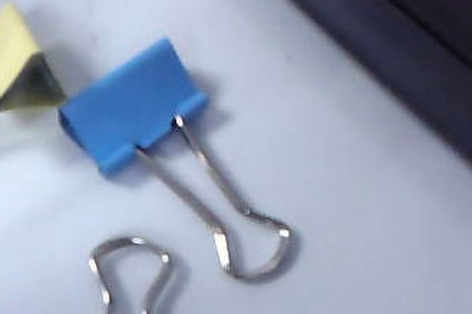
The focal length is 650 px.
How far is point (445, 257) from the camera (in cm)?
12.0
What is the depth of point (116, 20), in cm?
14.0
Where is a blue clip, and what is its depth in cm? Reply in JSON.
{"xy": [132, 108], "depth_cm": 12.3}
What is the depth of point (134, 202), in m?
0.123
